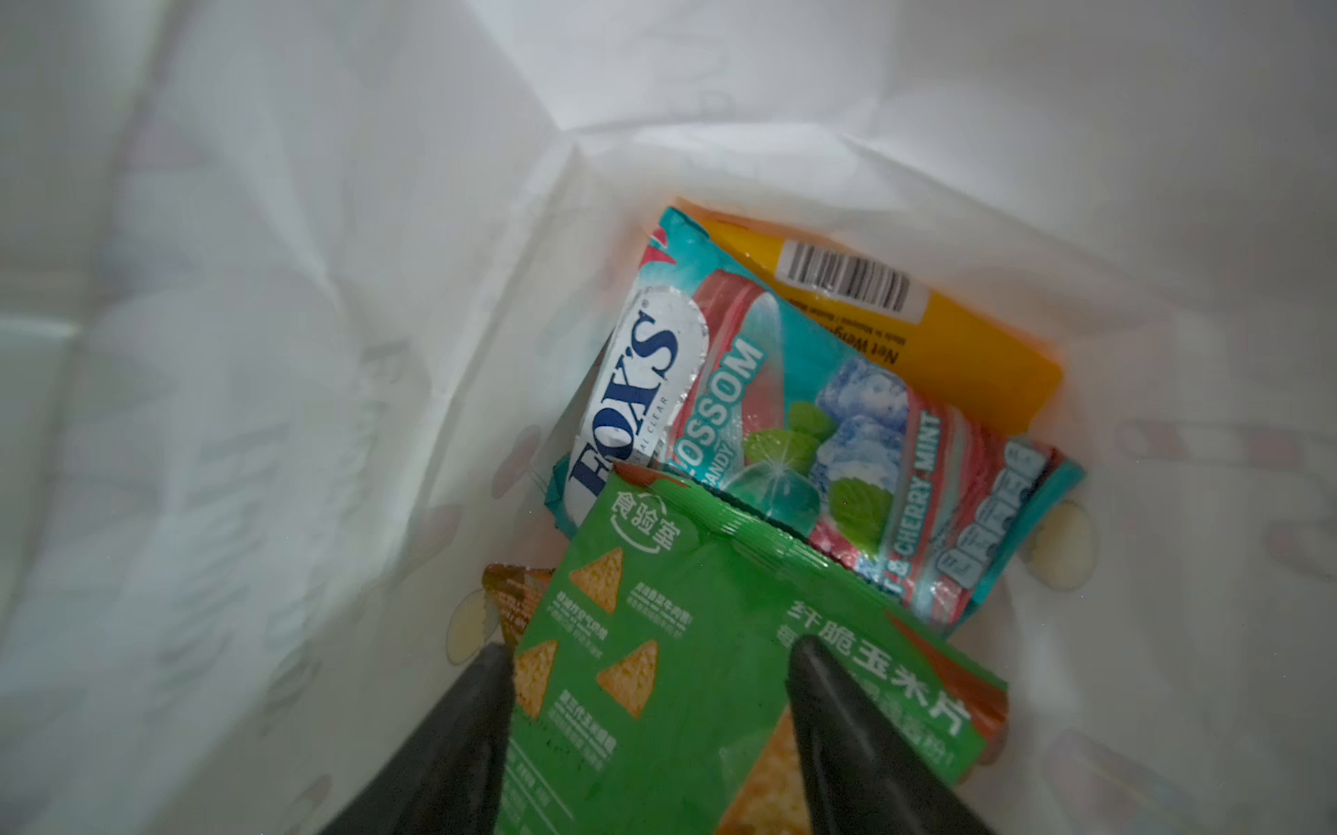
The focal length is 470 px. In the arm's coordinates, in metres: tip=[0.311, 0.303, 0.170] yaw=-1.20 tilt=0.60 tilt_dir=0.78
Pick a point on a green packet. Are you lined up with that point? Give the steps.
Green packet: at (687, 650)
Spot straight below the gripper: (689, 583)
Error right in the picture: about 0.001 m
Error up in the picture: about -0.017 m
Picture right, in the arm's axes = (cos(yaw), sin(yaw)) = (cos(-1.20), sin(-1.20)) = (0.362, -0.932)
Picture up, in the arm's axes = (-sin(yaw), cos(yaw)) = (0.932, 0.362)
Move = error right * picture right + error up * picture up = 0.001 * (0.362, -0.932) + (-0.017) * (0.932, 0.362) = (-0.015, -0.007) m
Target = tip + move = (0.311, 0.303) + (-0.015, -0.007) = (0.296, 0.296) m
Length of the move = sqrt((-0.015)^2 + (-0.007)^2) = 0.017 m
Lined up (within 0.02 m)? 0.017 < 0.02, so yes
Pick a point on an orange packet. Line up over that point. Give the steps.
Orange packet: at (904, 319)
Spot straight below the gripper: (689, 583)
Error right in the picture: about 0.066 m
Error up in the picture: about 0.077 m
Picture right, in the arm's axes = (cos(yaw), sin(yaw)) = (cos(-1.20), sin(-1.20)) = (0.362, -0.932)
Picture up, in the arm's axes = (-sin(yaw), cos(yaw)) = (0.932, 0.362)
Move = error right * picture right + error up * picture up = 0.066 * (0.362, -0.932) + 0.077 * (0.932, 0.362) = (0.096, -0.034) m
Target = tip + move = (0.311, 0.303) + (0.096, -0.034) = (0.407, 0.269) m
Length of the move = sqrt(0.096^2 + (-0.034)^2) = 0.102 m
Lined up before moving (within 0.02 m)? 0.102 >= 0.02, so no
